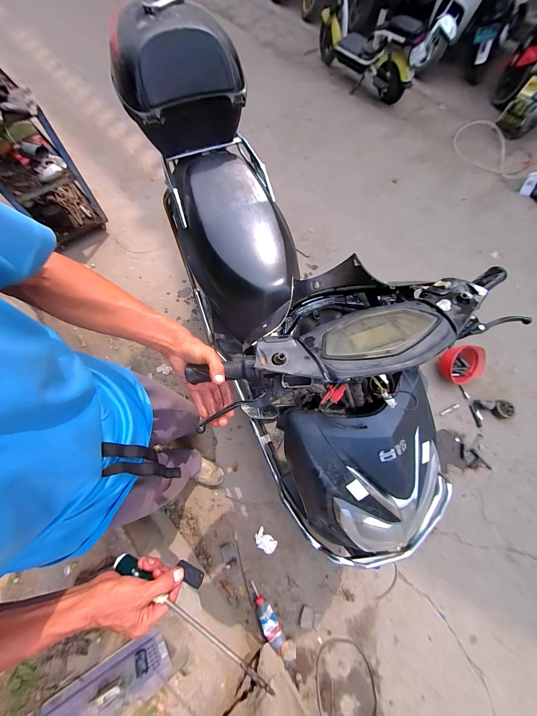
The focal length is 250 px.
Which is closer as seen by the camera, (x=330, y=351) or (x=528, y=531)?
(x=330, y=351)

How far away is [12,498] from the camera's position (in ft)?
0.708

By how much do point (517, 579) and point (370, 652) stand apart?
2.342 feet

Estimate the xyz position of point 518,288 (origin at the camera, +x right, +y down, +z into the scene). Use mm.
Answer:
(1795, -503, 1810)

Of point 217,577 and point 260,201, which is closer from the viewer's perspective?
point 260,201

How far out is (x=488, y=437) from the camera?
4.406 feet

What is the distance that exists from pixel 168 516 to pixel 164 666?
0.571 m

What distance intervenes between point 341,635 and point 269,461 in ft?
2.602

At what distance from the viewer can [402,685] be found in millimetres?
981

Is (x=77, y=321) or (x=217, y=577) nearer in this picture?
(x=77, y=321)

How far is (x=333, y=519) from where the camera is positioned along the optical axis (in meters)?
0.613

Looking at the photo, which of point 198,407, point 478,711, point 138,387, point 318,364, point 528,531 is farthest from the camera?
point 528,531

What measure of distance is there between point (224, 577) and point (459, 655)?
0.983 meters

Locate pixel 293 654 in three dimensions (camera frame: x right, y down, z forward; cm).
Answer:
(10.3, 121.3, 103.0)

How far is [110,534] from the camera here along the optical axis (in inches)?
30.41

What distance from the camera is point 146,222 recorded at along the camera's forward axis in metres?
1.939

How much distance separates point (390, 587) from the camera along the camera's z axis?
109.7 centimetres

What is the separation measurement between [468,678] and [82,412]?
5.471 ft

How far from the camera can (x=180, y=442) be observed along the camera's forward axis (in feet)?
4.443

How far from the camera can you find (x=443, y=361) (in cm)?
141.5

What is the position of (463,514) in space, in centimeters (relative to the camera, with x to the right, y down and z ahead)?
(93.2, 74.9, 120.1)

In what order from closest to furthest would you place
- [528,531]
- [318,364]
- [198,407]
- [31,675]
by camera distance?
1. [318,364]
2. [198,407]
3. [31,675]
4. [528,531]

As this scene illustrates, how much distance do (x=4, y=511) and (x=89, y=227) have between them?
6.837ft
